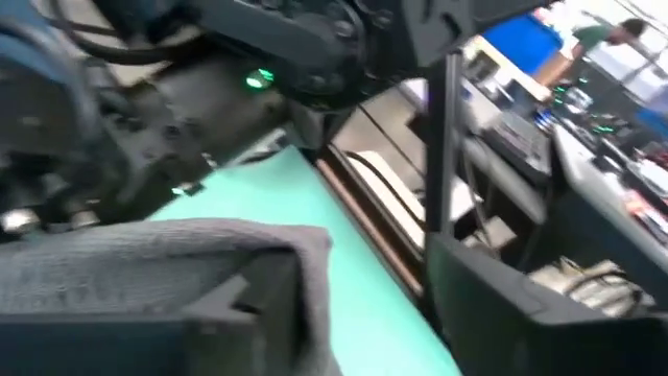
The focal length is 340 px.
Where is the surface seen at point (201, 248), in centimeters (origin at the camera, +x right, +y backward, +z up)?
(-3.4, -8.6, -1.5)

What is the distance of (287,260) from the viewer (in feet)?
0.267

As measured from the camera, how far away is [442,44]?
142 millimetres

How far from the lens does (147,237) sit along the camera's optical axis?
0.282 ft

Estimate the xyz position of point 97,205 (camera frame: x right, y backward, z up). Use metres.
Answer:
(-0.086, -0.121, -0.006)

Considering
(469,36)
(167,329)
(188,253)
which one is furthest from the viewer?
(469,36)

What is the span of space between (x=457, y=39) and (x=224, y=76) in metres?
0.105

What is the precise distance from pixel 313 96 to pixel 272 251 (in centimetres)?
8.3

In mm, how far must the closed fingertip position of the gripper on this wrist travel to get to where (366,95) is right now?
71

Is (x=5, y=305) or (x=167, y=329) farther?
(x=5, y=305)

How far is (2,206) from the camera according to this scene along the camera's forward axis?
104 mm

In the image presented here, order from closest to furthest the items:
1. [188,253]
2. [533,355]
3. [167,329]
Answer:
1. [167,329]
2. [533,355]
3. [188,253]

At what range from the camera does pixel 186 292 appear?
0.089 m

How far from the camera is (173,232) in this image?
0.086m

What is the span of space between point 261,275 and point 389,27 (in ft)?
0.366

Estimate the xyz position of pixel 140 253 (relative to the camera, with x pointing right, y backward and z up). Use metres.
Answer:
(-0.050, -0.086, -0.017)

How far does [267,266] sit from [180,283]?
0.094ft

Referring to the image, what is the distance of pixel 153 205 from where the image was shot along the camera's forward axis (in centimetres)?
14.6

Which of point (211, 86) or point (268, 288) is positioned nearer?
point (268, 288)

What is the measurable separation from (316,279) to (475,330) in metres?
0.039

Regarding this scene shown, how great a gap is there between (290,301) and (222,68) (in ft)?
0.394

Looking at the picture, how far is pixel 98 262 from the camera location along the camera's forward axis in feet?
0.286

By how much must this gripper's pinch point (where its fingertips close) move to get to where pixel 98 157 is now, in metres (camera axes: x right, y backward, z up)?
(-0.095, -0.010, 0.030)

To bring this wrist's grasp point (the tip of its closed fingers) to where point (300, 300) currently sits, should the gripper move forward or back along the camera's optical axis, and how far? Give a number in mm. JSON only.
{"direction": "back", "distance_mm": 24}

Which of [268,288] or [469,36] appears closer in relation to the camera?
[268,288]

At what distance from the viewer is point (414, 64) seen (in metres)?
0.141

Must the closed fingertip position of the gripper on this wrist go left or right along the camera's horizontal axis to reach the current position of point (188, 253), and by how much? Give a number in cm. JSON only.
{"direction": "left", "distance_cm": 4.8}
